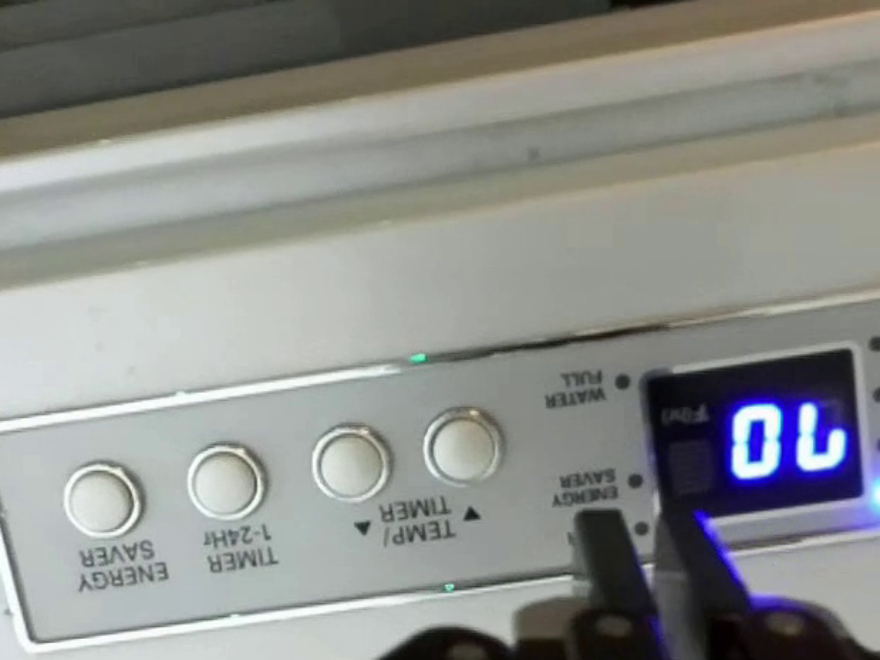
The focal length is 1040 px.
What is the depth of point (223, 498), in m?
0.210
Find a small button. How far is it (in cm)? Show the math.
Position in the image: (222, 471)
Edges: (188, 482), (263, 482)
Span in the image = 263 - 188 = 75 px
Real span ~ 1.5 cm
Distance = focal length * real span / span in the image = 1040 * 1.5 / 75 = 20.8 cm
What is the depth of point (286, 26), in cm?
24.9
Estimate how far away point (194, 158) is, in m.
0.206
